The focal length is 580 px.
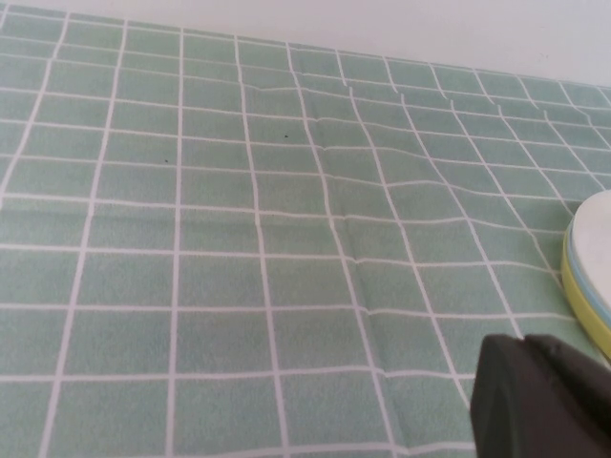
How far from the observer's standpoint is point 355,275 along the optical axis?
333mm

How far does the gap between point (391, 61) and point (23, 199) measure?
36.5 cm

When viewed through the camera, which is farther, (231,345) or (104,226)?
(104,226)

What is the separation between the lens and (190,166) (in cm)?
37.9

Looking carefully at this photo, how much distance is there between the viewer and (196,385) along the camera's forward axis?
10.27 inches

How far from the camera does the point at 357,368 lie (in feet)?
0.93

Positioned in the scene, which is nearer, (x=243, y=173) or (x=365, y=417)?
(x=365, y=417)

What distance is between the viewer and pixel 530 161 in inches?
18.77

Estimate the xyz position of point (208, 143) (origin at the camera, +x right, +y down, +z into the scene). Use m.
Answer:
(-0.068, -0.062, 0.401)

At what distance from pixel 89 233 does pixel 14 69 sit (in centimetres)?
18.7

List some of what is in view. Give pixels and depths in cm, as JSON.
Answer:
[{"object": "yellow plate", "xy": [583, 304], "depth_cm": 33.6}, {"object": "white plate", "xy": [594, 215], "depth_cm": 39.8}, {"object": "thin light blue plate", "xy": [579, 277], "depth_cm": 34.6}, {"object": "green cloth", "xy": [239, 239], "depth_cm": 33.5}]

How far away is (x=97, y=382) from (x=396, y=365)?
0.460 feet

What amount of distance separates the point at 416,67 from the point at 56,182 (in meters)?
0.36

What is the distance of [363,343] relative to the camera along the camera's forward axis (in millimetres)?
296

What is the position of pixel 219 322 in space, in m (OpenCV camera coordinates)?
(-0.044, 0.044, 0.289)

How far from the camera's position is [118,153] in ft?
1.24

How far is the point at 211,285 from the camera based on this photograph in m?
0.30

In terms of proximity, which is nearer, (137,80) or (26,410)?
(26,410)
